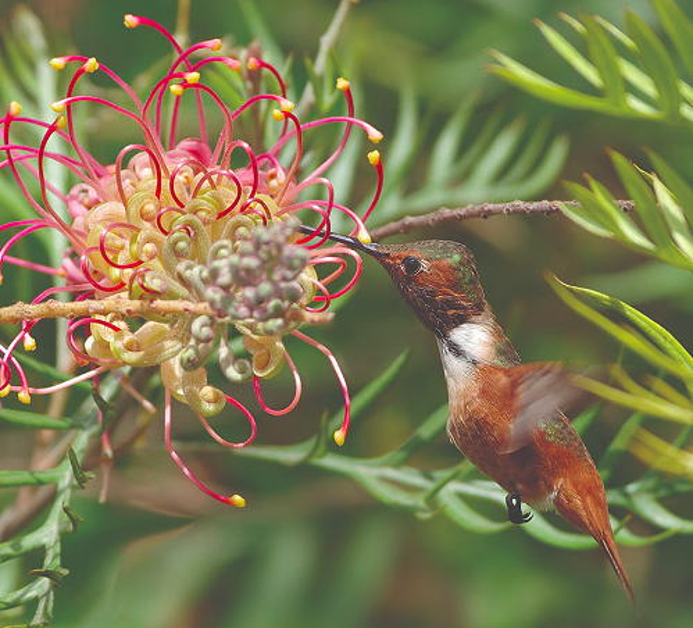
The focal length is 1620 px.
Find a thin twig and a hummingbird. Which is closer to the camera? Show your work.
Thin twig: pixel (477, 214), depth ≈ 27.2 cm
Hummingbird: pixel (499, 393), depth ≈ 30.5 cm
Compare the depths: 27.2 < 30.5
Closer to the camera: thin twig
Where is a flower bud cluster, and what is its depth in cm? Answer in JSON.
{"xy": [245, 289], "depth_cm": 23.9}
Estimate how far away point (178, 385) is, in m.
0.271
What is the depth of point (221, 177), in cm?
27.3
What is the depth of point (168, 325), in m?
0.267
